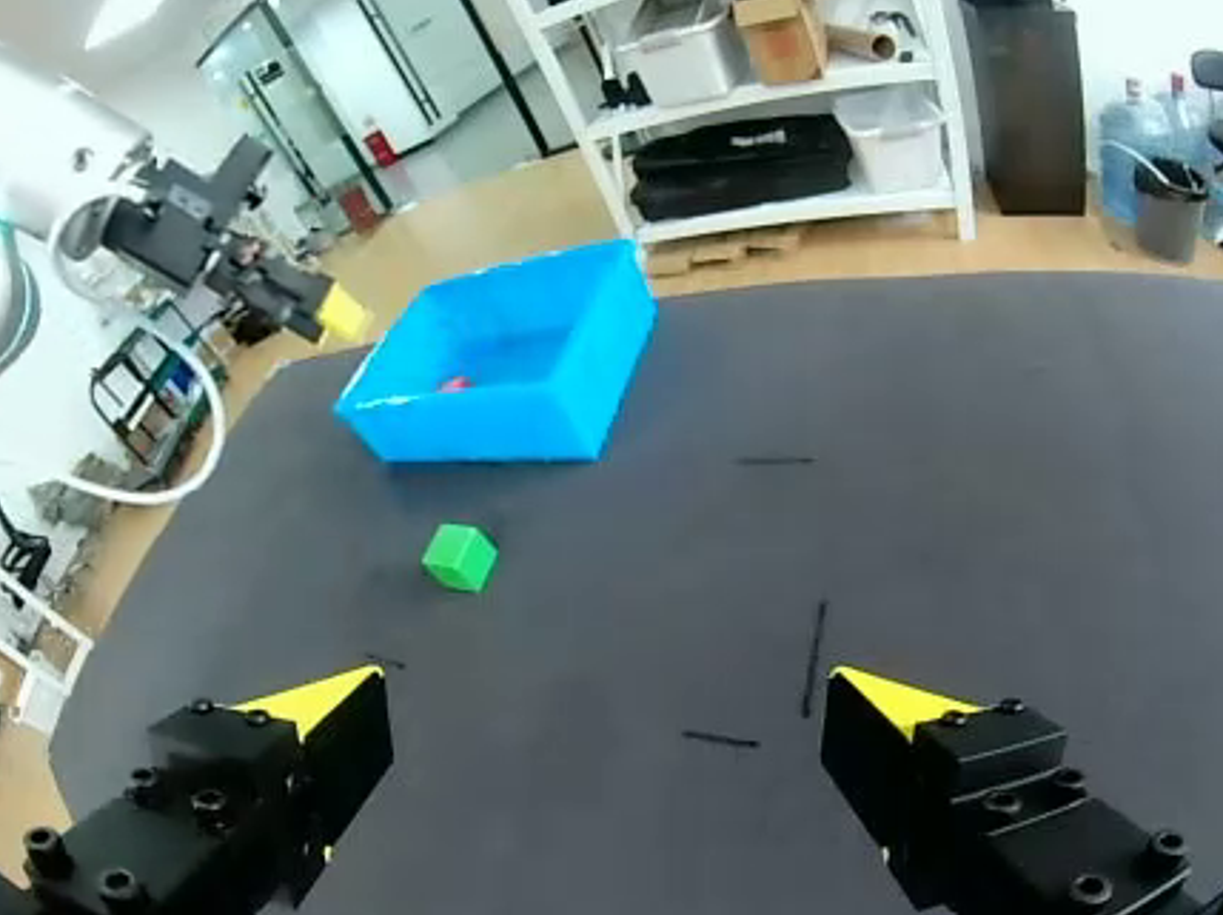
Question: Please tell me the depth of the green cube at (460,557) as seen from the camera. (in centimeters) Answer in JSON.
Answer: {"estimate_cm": 35.4}

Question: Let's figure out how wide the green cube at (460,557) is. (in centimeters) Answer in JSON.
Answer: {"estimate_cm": 4.6}

